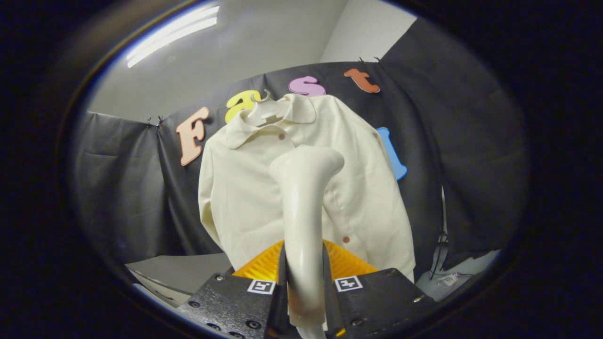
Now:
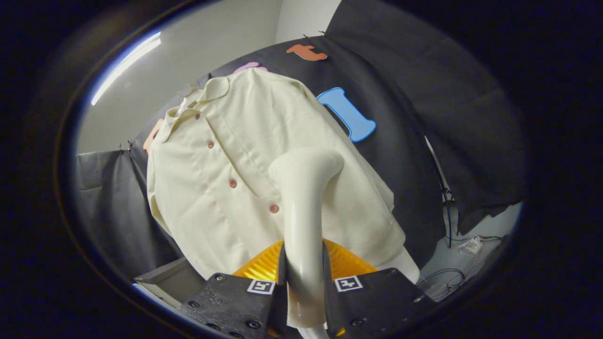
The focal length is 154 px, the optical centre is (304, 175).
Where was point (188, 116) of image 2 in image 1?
[270, 131]
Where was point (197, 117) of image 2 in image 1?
[281, 136]
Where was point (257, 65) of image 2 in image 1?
[315, 81]
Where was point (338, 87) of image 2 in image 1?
[385, 128]
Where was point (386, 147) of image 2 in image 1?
[410, 191]
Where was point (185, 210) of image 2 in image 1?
[254, 228]
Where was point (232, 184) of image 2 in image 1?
hidden
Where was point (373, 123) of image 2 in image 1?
[405, 169]
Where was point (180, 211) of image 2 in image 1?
[245, 227]
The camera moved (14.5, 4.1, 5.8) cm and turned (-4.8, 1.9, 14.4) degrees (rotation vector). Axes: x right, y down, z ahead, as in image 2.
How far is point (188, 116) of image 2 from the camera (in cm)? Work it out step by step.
Same point in image 1: (270, 131)
Lens distortion: too large to triangulate
Estimated depth ≈ 24.9 cm
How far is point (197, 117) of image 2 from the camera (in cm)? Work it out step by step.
Same point in image 1: (281, 136)
Lens distortion: too large to triangulate
Estimated depth ≈ 25.2 cm
